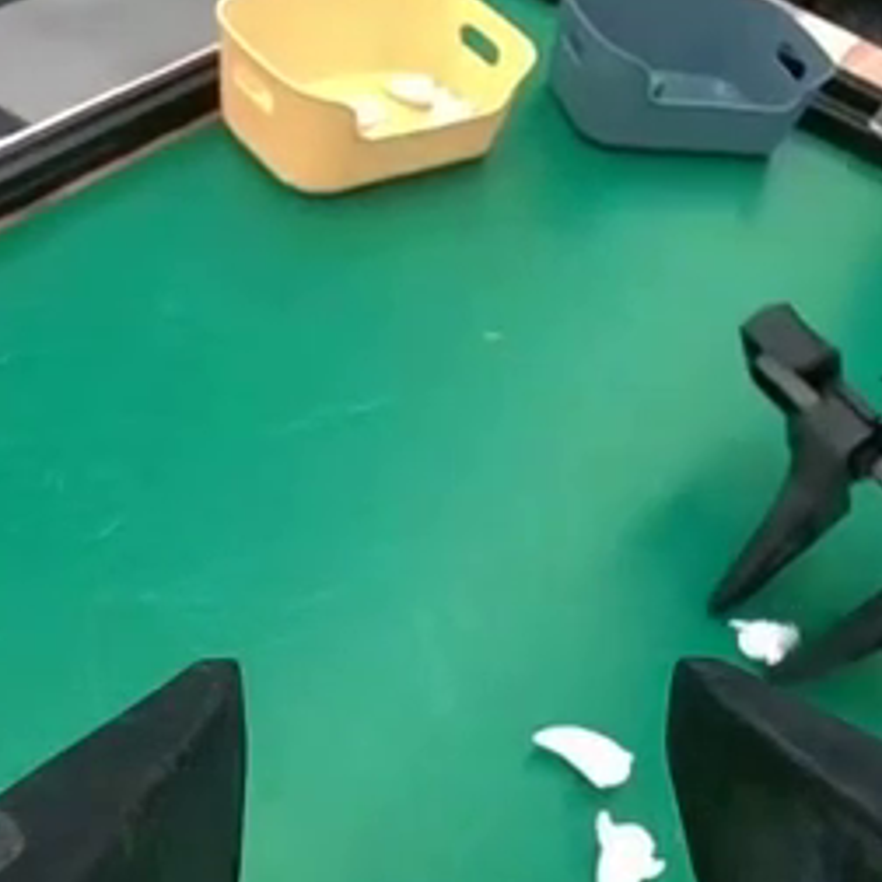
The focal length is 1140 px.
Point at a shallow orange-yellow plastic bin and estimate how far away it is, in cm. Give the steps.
Location: (379, 64)
Edge pixels: (220, 98), (533, 61)
Apparent span = √((533 − 220)² + (98 − 61)²) = 315 px
True span ≈ 17.2 cm
Depth = focal length × true span ÷ apparent span = 1140 × 17.2 ÷ 315 = 62.2 cm
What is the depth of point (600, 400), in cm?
51.7
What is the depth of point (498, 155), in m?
0.636
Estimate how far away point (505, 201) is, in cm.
60.8
